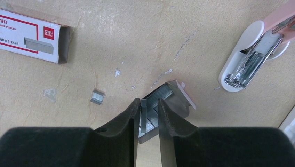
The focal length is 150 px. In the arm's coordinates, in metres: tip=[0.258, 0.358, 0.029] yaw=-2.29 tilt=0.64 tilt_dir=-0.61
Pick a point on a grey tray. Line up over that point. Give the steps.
Grey tray: pixel (181, 94)
Going straight down, the gripper lands at: (149, 99)
Offset right in the picture ≈ 0.032 m
Offset up in the picture ≈ 0.008 m
Picture right, in the arm's axes = (cos(yaw), sin(yaw)) = (cos(-2.29), sin(-2.29)) = (-0.659, -0.752)
Picture up, in the arm's axes = (-sin(yaw), cos(yaw)) = (0.752, -0.659)
Move = offset right × picture right + offset up × picture up = 0.032 × (-0.659, -0.752) + 0.008 × (0.752, -0.659) = (-0.015, -0.029) m
Target = tip + move = (0.258, 0.358) + (-0.015, -0.029) = (0.243, 0.329) m
Length of the move = √((-0.015)² + (-0.029)²) = 0.033 m
Lined up to begin with (within 0.02 m)? 0.033 ≥ 0.02, so no
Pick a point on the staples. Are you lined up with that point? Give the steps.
Staples: pixel (162, 94)
Going straight down, the gripper lands at: (149, 99)
Offset right in the picture ≈ 0.013 m
Offset up in the picture ≈ 0.008 m
Picture right, in the arm's axes = (cos(yaw), sin(yaw)) = (cos(-2.29), sin(-2.29)) = (-0.659, -0.752)
Picture up, in the arm's axes = (-sin(yaw), cos(yaw)) = (0.752, -0.659)
Move = offset right × picture right + offset up × picture up = 0.013 × (-0.659, -0.752) + 0.008 × (0.752, -0.659) = (-0.003, -0.015) m
Target = tip + move = (0.258, 0.358) + (-0.003, -0.015) = (0.255, 0.343) m
Length of the move = √((-0.003)² + (-0.015)²) = 0.015 m
Lined up (within 0.02 m)? 0.015 < 0.02, so yes
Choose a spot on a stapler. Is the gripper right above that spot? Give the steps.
Stapler: pixel (252, 61)
Going straight down, the gripper lands at: (149, 99)
Offset right in the picture ≈ 0.094 m
Offset up in the picture ≈ 0.041 m
Picture right, in the arm's axes = (cos(yaw), sin(yaw)) = (cos(-2.29), sin(-2.29)) = (-0.659, -0.752)
Picture up, in the arm's axes = (-sin(yaw), cos(yaw)) = (0.752, -0.659)
Move = offset right × picture right + offset up × picture up = 0.094 × (-0.659, -0.752) + 0.041 × (0.752, -0.659) = (-0.031, -0.098) m
Target = tip + move = (0.258, 0.358) + (-0.031, -0.098) = (0.227, 0.260) m
Length of the move = √((-0.031)² + (-0.098)²) = 0.103 m
Lined up (within 0.02 m)? 0.103 ≥ 0.02, so no
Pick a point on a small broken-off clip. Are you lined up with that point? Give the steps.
Small broken-off clip: pixel (97, 97)
Going straight down, the gripper lands at: (149, 99)
Offset right in the picture ≈ -0.059 m
Offset up in the picture ≈ -0.002 m
Picture right, in the arm's axes = (cos(yaw), sin(yaw)) = (cos(-2.29), sin(-2.29)) = (-0.659, -0.752)
Picture up, in the arm's axes = (-sin(yaw), cos(yaw)) = (0.752, -0.659)
Move = offset right × picture right + offset up × picture up = -0.059 × (-0.659, -0.752) + (-0.002) × (0.752, -0.659) = (0.037, 0.046) m
Target = tip + move = (0.258, 0.358) + (0.037, 0.046) = (0.295, 0.404) m
Length of the move = √(0.037² + 0.046²) = 0.059 m
Lined up (within 0.02 m)? 0.059 ≥ 0.02, so no
